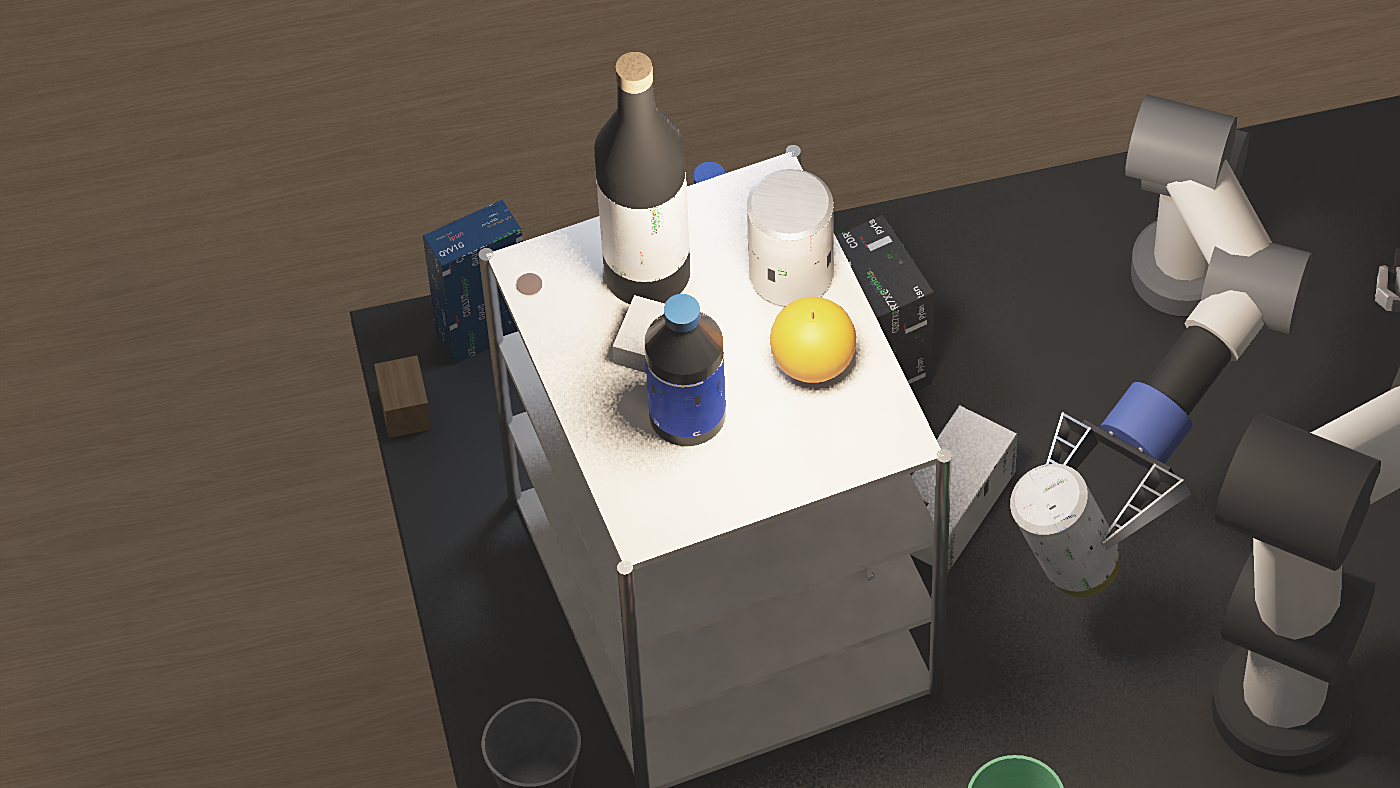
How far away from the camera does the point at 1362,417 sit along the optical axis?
3.81m

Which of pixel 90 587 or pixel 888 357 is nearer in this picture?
pixel 888 357

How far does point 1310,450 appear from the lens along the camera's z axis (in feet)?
12.28

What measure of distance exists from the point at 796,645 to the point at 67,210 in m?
1.89

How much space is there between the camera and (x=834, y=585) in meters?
4.14

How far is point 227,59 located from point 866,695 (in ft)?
6.26

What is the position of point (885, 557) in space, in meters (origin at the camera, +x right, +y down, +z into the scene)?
(0.162, 0.143, 3.996)

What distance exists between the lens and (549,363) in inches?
155.46

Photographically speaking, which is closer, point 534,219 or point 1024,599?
point 1024,599

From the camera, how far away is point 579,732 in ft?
13.57

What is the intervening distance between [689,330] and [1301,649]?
0.65 m

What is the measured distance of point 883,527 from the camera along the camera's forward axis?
4.01 meters

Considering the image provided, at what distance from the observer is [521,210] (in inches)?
224.25

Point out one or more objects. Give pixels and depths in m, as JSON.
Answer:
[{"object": "can", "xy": [790, 236], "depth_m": 3.882}, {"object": "bottle", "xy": [685, 373], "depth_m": 3.803}]

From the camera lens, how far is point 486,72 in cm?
581.1

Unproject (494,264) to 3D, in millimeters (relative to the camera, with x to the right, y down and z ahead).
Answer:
(-180, -113, 4005)

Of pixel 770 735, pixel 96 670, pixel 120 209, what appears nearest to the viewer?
pixel 770 735

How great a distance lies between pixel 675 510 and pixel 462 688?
0.47 meters
